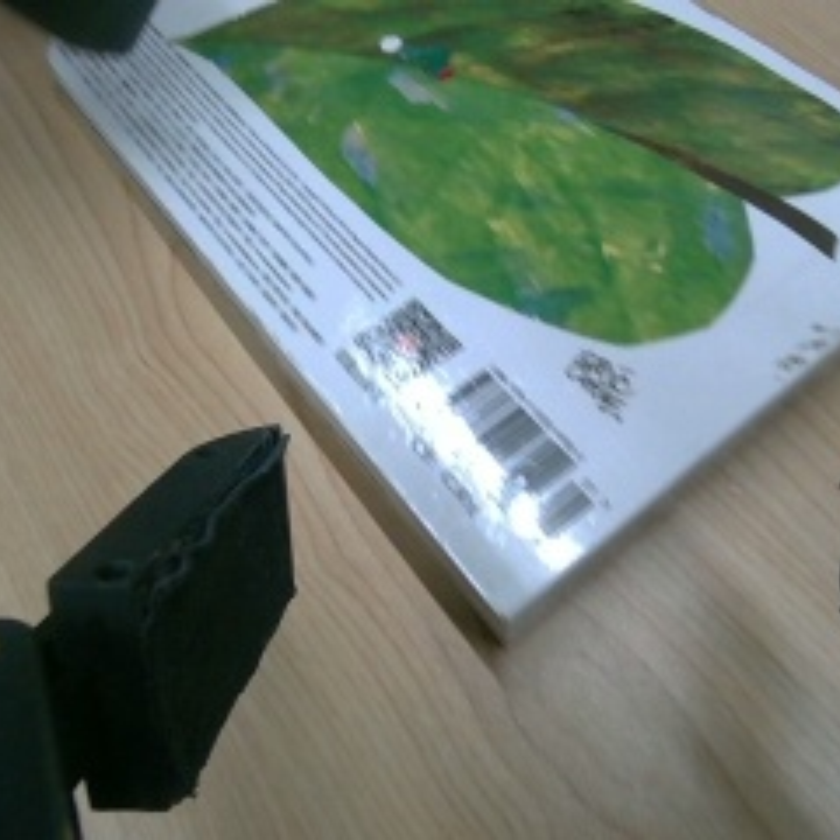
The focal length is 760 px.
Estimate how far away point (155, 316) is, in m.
0.158
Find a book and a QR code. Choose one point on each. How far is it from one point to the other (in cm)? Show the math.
Book: at (551, 222), depth ≈ 15.0 cm
QR code: at (407, 341), depth ≈ 13.9 cm
Difference across the image ≈ 3.6 cm
Depth difference = 15.0 − 13.9 = 1.1 cm
Distance = √(difference across the image² + depth difference²) = √(3.6² + 1.1²) = 3.8 cm
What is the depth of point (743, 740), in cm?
11.9
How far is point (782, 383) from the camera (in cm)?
13.6
